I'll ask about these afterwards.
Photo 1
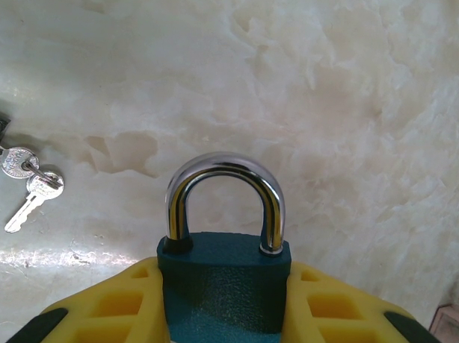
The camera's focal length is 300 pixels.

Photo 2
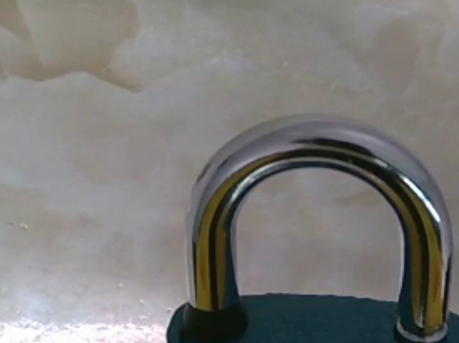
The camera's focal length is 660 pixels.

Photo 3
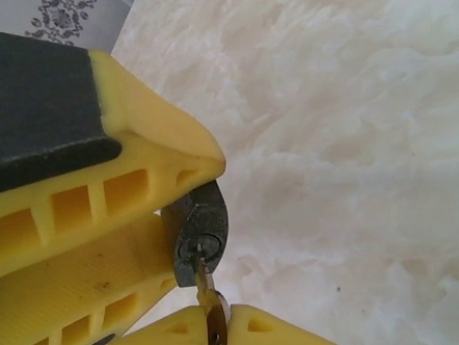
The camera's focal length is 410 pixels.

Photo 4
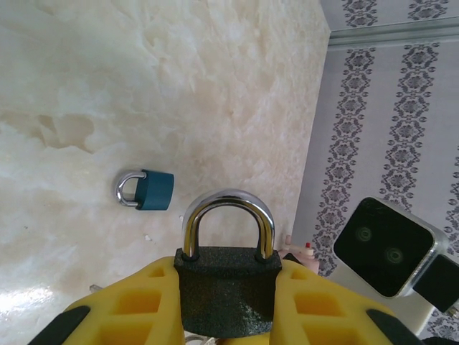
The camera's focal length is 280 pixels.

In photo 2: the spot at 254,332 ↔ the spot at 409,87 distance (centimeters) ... 16
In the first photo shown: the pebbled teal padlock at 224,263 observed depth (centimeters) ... 7
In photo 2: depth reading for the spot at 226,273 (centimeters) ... 8
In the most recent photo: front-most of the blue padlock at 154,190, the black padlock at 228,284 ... black padlock
